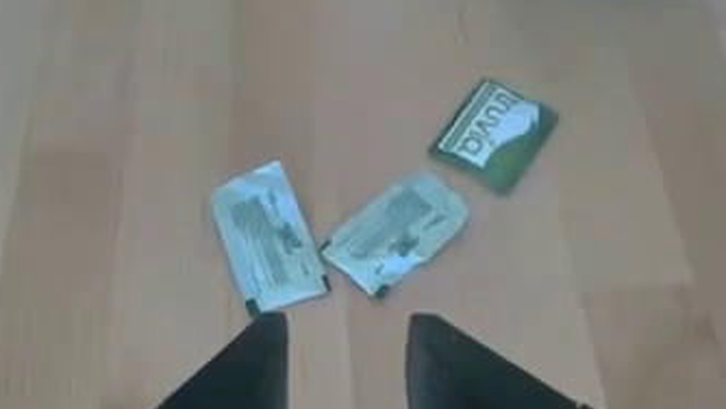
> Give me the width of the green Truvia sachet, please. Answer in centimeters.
4 cm
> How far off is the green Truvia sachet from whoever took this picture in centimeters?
31 cm
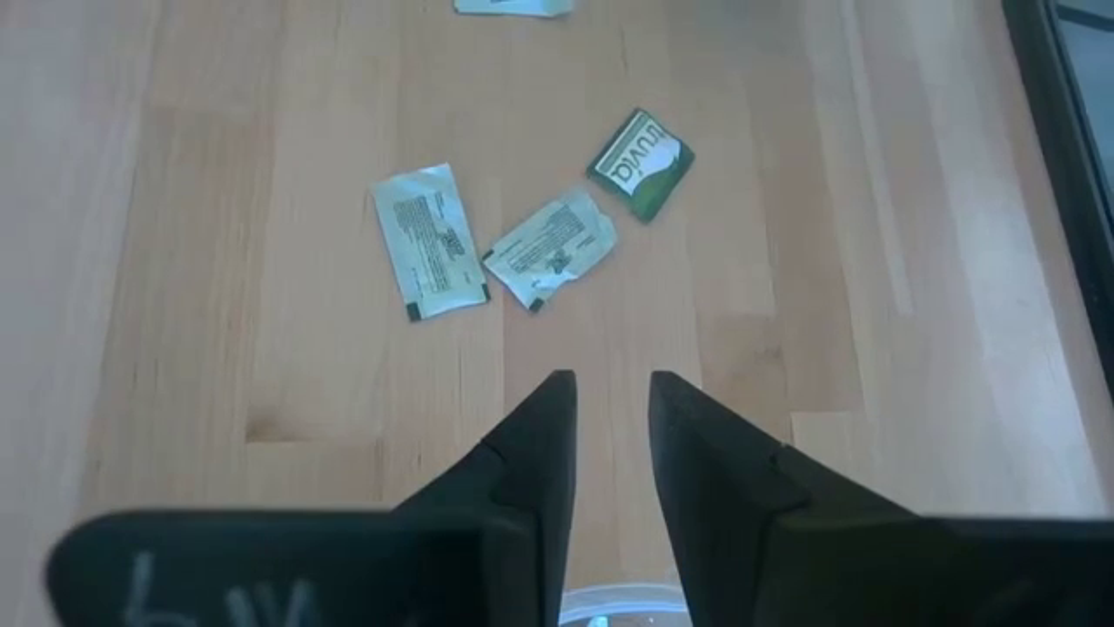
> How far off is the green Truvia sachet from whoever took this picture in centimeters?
28 cm
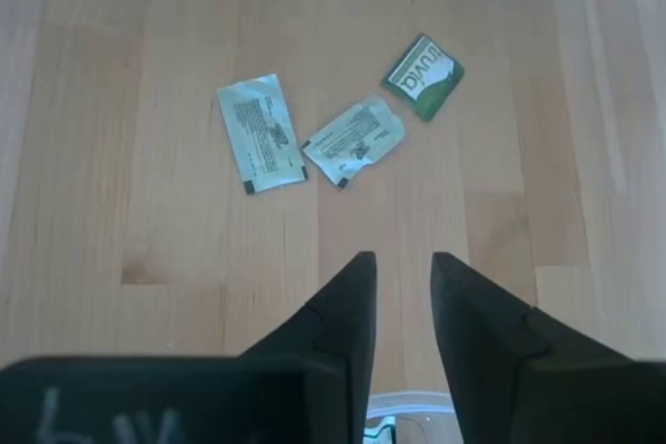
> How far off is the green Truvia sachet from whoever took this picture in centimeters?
27 cm
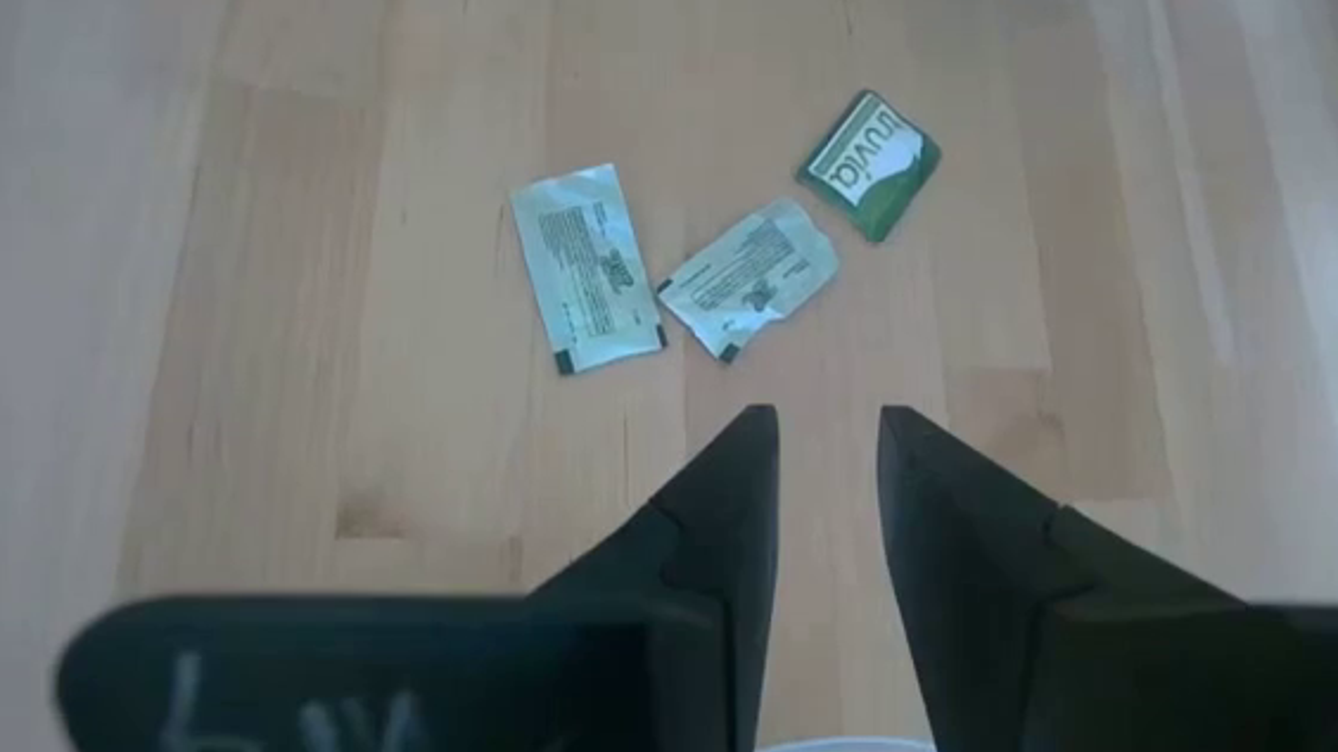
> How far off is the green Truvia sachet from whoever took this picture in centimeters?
28 cm
